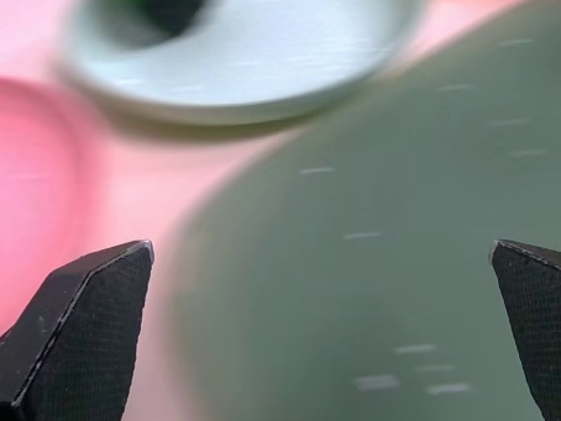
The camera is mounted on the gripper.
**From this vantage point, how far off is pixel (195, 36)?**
28.2 centimeters from the camera.

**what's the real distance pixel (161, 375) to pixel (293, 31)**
Best guess: 20.7 centimeters.

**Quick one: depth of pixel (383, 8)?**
Pixel (383, 8) sits about 28.1 centimeters away.

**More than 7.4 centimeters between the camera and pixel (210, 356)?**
Yes.

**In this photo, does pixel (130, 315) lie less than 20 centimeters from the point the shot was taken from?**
Yes.

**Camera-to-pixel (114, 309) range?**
I'd estimate 8.1 centimeters.

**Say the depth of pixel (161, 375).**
14.4 centimeters.

